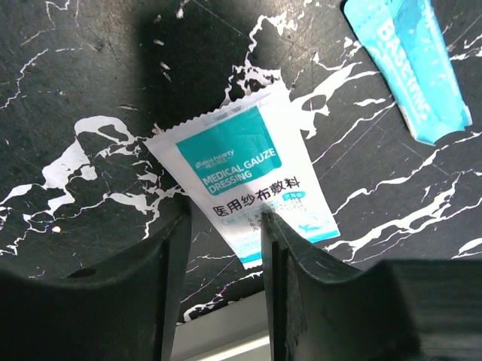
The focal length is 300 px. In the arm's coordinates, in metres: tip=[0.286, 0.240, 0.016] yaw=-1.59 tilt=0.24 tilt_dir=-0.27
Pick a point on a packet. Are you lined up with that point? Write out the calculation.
Packet: pixel (399, 31)
Going straight down, the gripper lands at: (225, 216)
Offset right in the image ≈ 0.060 m
Offset up in the image ≈ 0.085 m
Image right, in the arm's axes = (cos(yaw), sin(yaw)) = (cos(-1.59), sin(-1.59)) = (-0.019, -1.000)
Image up, in the arm's axes = (-sin(yaw), cos(yaw)) = (1.000, -0.019)
Move = offset right * image right + offset up * image up = 0.060 * (-0.019, -1.000) + 0.085 * (1.000, -0.019) = (0.084, -0.062) m
Target = tip + move = (0.286, 0.240) + (0.084, -0.062) = (0.370, 0.178) m
Distance to move = sqrt(0.084^2 + (-0.062)^2) = 0.104 m
Lined up (within 0.02 m)? 0.104 >= 0.02, so no
